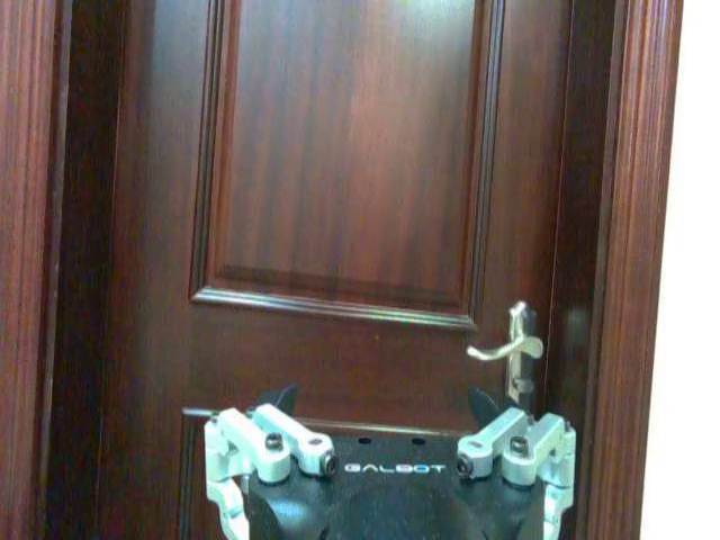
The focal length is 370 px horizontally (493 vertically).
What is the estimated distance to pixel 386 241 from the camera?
1.884 feet

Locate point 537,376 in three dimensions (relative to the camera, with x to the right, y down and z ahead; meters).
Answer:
(0.271, 0.129, 0.577)

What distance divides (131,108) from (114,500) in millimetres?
434

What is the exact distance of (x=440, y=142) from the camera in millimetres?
581

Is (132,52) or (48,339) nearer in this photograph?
(48,339)

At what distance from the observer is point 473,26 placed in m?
0.585

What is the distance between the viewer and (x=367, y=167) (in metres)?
0.572

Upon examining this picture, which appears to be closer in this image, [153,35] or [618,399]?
[618,399]

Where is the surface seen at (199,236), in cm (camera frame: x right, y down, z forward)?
(-24.8, -3.5, 54.9)

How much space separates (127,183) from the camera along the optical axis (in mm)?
537

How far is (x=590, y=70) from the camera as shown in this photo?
54.2 cm

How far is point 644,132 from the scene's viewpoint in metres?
0.486

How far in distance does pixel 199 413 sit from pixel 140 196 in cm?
25.6

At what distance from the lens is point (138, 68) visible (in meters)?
0.537

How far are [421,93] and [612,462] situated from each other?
0.473m

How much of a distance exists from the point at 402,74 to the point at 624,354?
0.433 m

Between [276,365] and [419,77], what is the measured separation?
0.401m

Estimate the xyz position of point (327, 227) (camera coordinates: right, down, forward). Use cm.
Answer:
(-5.8, -4.6, 56.7)

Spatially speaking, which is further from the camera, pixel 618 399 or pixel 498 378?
pixel 498 378

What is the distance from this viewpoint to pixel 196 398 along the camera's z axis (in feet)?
1.796

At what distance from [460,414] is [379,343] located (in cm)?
15.6
